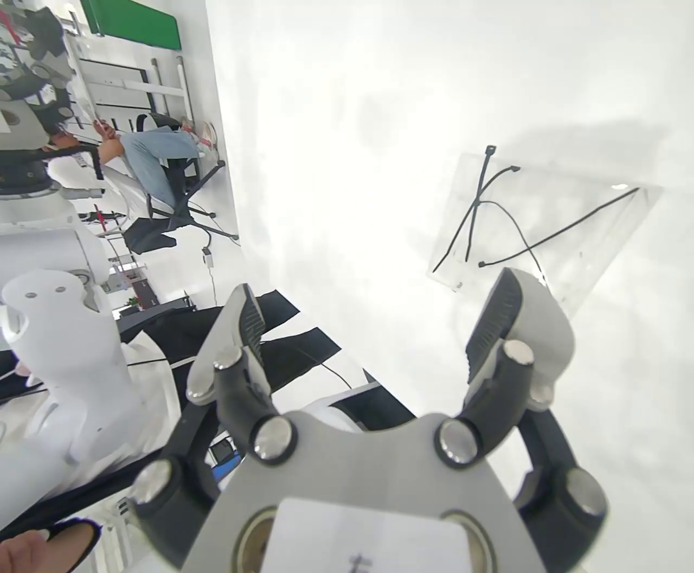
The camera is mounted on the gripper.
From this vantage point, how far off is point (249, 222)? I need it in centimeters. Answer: 48.0
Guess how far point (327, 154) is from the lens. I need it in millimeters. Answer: 281
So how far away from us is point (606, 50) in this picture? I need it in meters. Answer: 0.126
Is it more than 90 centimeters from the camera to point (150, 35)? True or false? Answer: True.
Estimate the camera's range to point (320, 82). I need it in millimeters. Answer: 256
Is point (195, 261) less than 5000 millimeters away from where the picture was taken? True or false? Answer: True.
